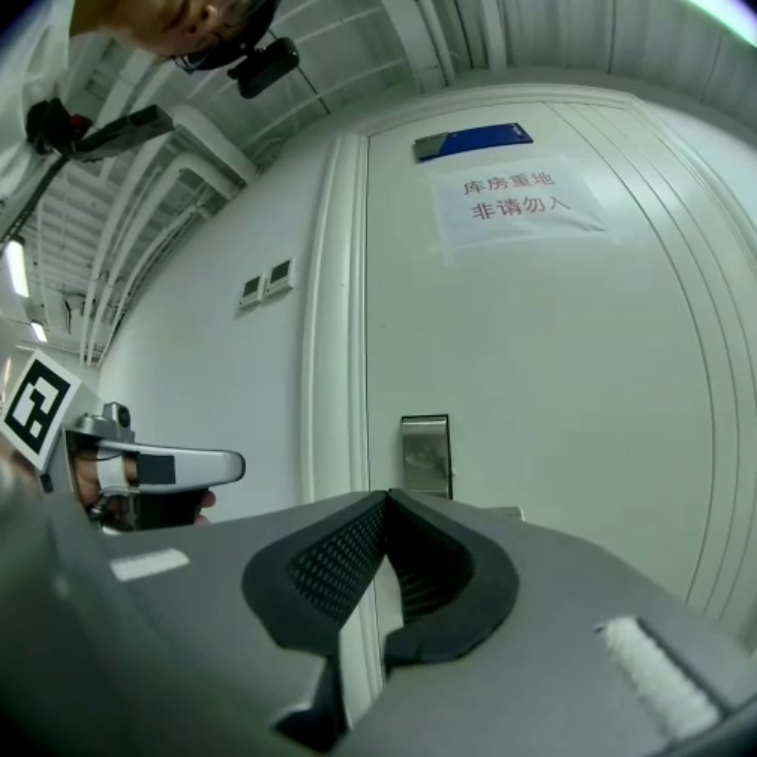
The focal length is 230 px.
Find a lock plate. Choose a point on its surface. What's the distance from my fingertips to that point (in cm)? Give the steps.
Where the fingertips would meet: at (373, 488), depth ≈ 10.7 cm
Lock plate: at (426, 454), depth ≈ 30.6 cm
Forward = object depth − fingertip depth = 30.6 − 10.7 = 19.9 cm
Right of the fingertips ≈ 6.1 cm
Down from the fingertips ≈ 4.9 cm
Total distance = √(forward² + right² + down²) = √(19.9² + 6.1² + 4.9²) = 21.4 cm
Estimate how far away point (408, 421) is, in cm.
32.6
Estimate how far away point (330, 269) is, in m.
0.410
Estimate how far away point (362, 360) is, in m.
0.372
